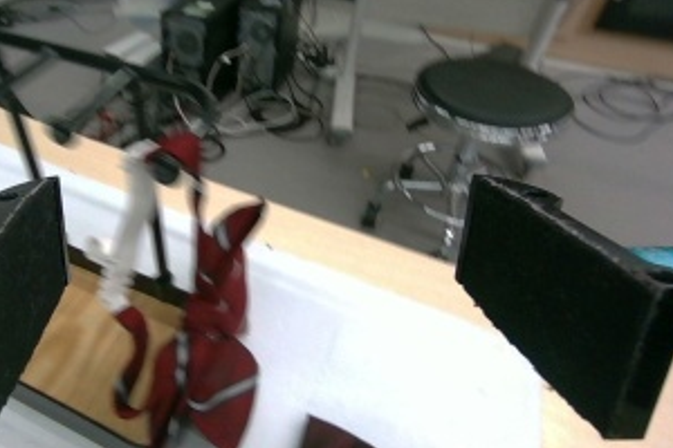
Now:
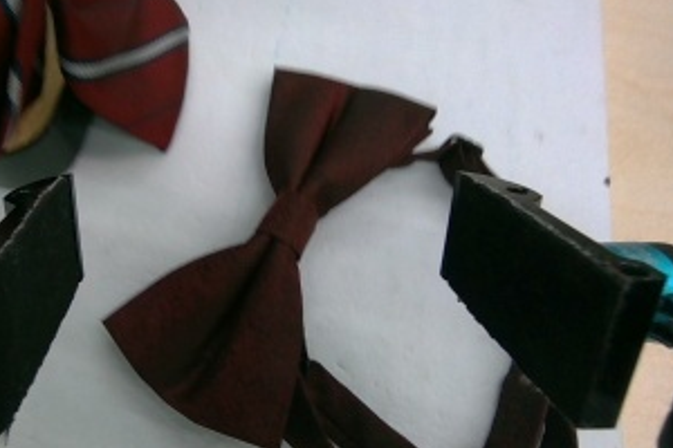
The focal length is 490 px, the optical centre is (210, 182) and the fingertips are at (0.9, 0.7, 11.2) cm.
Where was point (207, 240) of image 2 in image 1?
out of view
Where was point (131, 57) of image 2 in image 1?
[224, 394]
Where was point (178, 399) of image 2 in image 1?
out of view
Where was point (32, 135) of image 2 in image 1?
[167, 445]
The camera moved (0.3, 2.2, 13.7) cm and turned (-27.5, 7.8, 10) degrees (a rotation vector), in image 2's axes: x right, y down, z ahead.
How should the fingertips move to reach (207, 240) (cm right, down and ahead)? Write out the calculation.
Match in image 1: out of view, so can't triangulate
Depth ≈ 16.0 cm
Right of the camera = (x - centre x) * depth / focal length = (207 - 210) * 16.0 / 490 = -0.1 cm
Down from the camera = (y - centre y) * depth / focal length = (240 - 182) * 16.0 / 490 = 1.9 cm
Offset = (right, down, depth) - fingertips = (-0.1, 1.9, 16.0) - (0.9, 0.7, 11.2) = (-1.0, 1.2, 4.8) cm
If I closed now, would that point be between the fingertips? no
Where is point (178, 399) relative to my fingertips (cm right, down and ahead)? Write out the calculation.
Match in image 1: out of view, so can't triangulate
Depth ≈ 13.3 cm
Right of the camera = (x - centre x) * depth / focal length = (178 - 210) * 13.3 / 490 = -0.9 cm
Down from the camera = (y - centre y) * depth / focal length = (399 - 182) * 13.3 / 490 = 5.9 cm
Offset = (right, down, depth) - fingertips = (-0.9, 5.9, 13.3) - (0.9, 0.7, 11.2) = (-1.8, 5.2, 2.1) cm
If I closed now, would that point be between the fingertips? no
